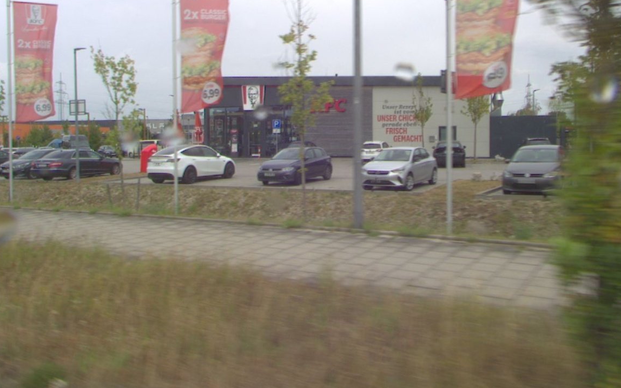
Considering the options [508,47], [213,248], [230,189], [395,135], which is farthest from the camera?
[395,135]

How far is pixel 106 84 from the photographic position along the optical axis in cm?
1691

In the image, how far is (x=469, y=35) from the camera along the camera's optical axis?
1098 centimetres

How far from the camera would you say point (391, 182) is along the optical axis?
58.3 feet

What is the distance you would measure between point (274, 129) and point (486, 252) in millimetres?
35189

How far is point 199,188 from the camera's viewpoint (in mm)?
20982

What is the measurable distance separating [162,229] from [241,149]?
34911 millimetres

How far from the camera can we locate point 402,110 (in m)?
39.9

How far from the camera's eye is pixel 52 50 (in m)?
18.6

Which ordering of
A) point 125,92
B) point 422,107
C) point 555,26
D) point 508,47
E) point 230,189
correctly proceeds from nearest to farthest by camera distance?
1. point 555,26
2. point 508,47
3. point 125,92
4. point 230,189
5. point 422,107

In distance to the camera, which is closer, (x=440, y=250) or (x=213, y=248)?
(x=440, y=250)

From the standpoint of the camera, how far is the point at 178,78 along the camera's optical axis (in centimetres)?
1452

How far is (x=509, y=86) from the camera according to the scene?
1128cm

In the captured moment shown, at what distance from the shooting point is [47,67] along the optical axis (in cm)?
1867

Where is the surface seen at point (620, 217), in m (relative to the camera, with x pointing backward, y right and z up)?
(-2.64, 1.54, -0.11)

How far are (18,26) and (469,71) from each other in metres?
15.3

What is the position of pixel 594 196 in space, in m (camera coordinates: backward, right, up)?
(-2.73, 1.46, -0.01)

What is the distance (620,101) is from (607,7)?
474 mm

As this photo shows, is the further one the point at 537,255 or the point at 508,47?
the point at 508,47

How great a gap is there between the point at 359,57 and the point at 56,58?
47.8ft

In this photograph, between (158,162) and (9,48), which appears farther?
(158,162)

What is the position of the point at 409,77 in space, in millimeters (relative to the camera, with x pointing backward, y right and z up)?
(-39159, 7384, 8402)

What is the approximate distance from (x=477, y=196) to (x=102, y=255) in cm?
1189
